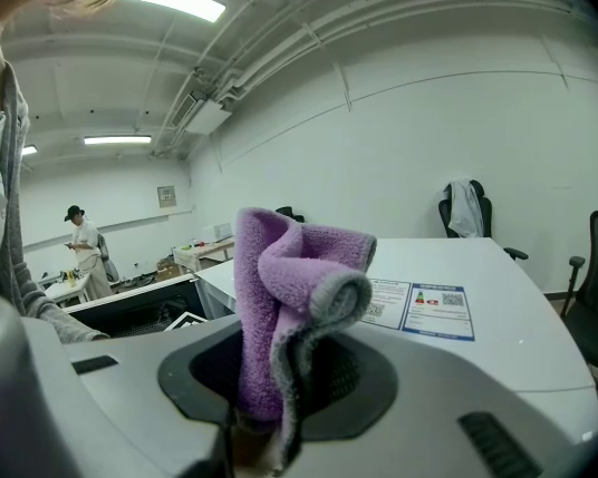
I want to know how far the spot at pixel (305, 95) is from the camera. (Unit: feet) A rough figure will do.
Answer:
roughly 6 ft
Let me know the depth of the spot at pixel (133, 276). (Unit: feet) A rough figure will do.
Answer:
roughly 10 ft
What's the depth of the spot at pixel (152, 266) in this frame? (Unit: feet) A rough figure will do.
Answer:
roughly 11 ft
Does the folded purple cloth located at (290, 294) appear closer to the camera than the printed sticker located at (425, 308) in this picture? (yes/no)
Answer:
yes
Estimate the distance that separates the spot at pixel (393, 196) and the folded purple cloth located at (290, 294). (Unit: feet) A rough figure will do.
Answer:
roughly 6 ft
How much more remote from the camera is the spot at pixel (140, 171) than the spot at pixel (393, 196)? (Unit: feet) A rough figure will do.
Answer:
roughly 4 ft
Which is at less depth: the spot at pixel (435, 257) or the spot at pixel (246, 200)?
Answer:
the spot at pixel (435, 257)
